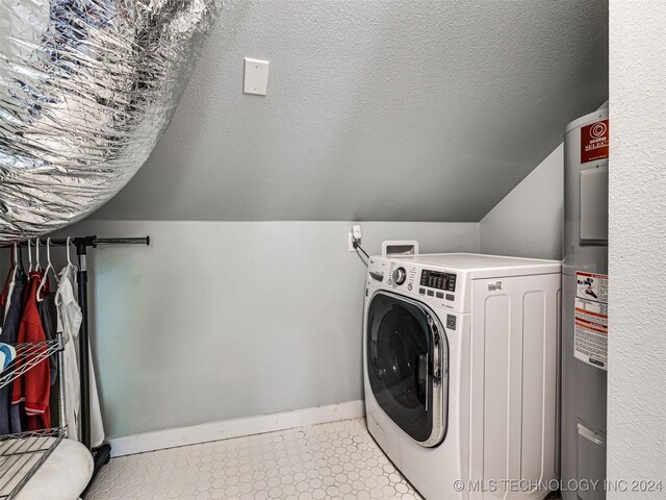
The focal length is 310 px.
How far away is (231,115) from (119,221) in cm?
82

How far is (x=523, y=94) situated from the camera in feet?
4.14

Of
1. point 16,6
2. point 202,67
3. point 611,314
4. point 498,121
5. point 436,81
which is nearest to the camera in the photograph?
point 16,6

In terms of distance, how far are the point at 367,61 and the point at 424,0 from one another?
0.22 m

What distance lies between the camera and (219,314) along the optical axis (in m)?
1.64

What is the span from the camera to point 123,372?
1.52 meters

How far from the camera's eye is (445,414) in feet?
3.57

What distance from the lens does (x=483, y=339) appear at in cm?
107

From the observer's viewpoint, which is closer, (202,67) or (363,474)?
(202,67)

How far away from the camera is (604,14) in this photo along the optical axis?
1.05 m

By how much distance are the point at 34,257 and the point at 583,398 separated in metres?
2.23

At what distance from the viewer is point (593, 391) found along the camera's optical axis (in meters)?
1.00

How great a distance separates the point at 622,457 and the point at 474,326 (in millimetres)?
455

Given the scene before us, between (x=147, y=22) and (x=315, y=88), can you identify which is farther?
(x=315, y=88)

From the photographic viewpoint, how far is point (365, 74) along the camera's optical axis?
3.53 ft

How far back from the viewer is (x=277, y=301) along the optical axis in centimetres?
172

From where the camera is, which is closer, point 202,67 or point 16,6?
point 16,6

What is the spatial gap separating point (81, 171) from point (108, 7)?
0.39 m

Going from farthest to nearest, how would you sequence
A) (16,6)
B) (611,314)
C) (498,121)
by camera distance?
(498,121)
(611,314)
(16,6)

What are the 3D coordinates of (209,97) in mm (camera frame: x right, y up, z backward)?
(-420, 519, -1057)

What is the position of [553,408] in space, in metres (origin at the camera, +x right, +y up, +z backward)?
(0.85, -0.61, -1.20)

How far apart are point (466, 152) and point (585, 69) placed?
19.9 inches

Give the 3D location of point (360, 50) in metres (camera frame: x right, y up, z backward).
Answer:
(0.09, 0.65, -1.01)
